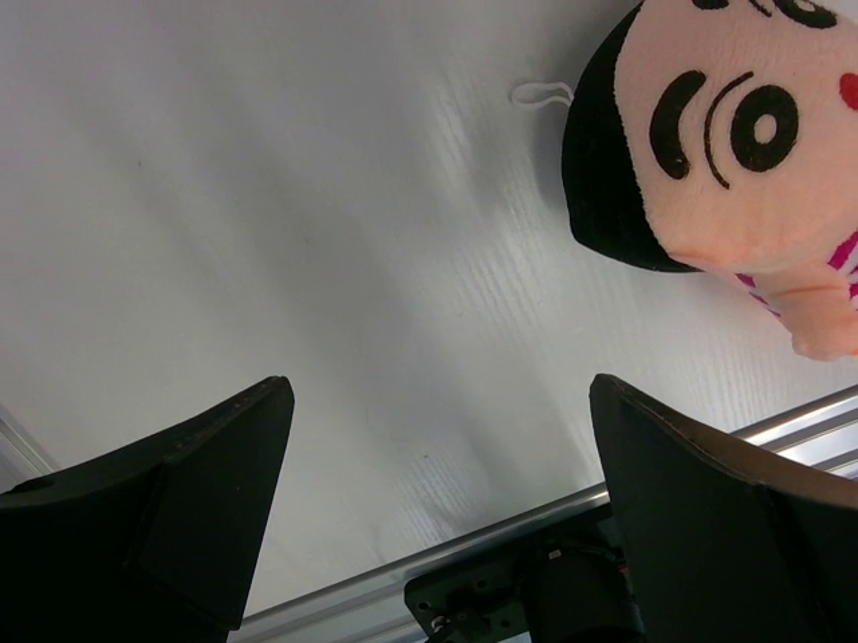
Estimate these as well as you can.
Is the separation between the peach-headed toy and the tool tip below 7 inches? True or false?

true

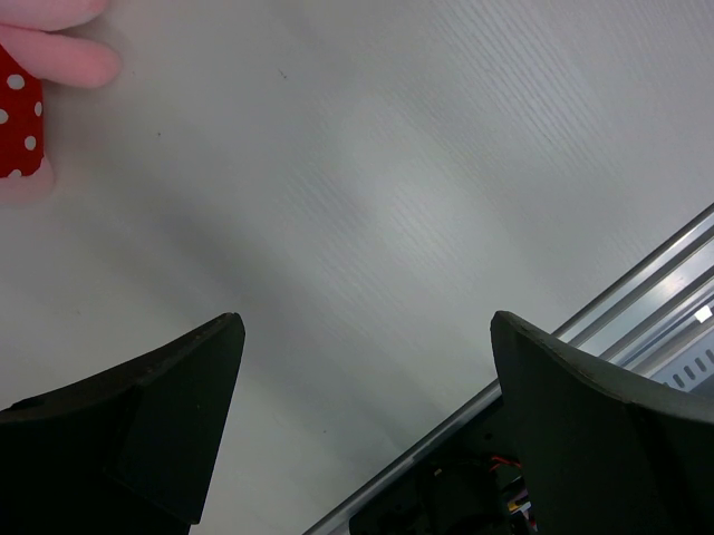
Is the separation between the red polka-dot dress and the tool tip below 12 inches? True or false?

true

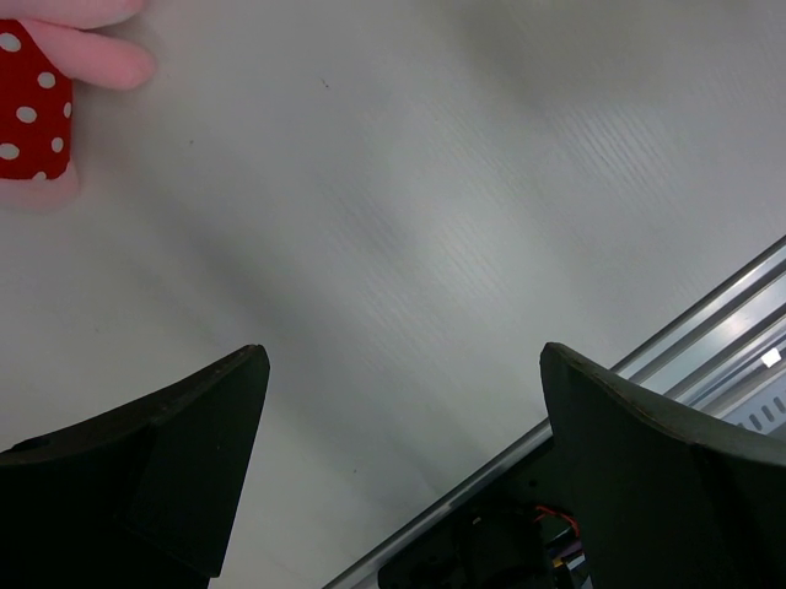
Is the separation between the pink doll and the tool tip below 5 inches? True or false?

false

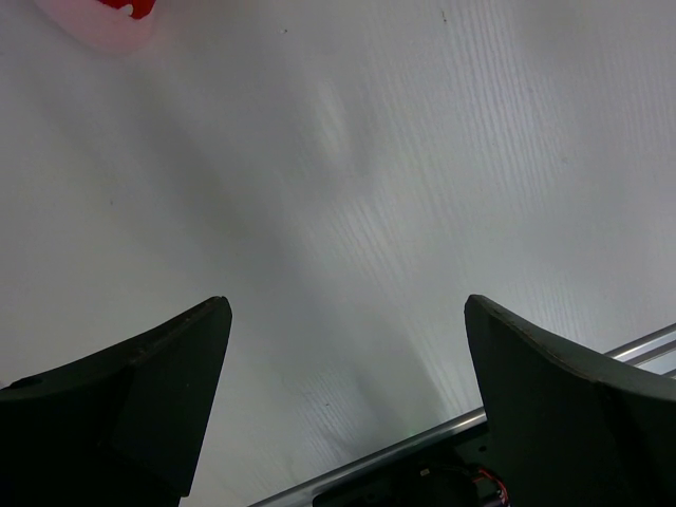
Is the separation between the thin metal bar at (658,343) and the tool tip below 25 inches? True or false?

true

